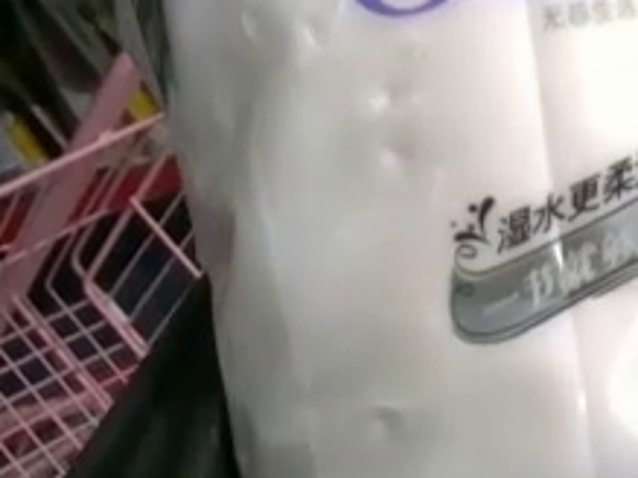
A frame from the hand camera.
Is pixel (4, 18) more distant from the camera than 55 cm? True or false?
True
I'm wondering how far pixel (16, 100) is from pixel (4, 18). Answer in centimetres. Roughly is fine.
Approx. 13 cm
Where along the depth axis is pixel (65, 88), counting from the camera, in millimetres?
Approx. 1083 mm
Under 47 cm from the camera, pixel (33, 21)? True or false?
False
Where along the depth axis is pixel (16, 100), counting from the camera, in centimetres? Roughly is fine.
Approx. 108 cm
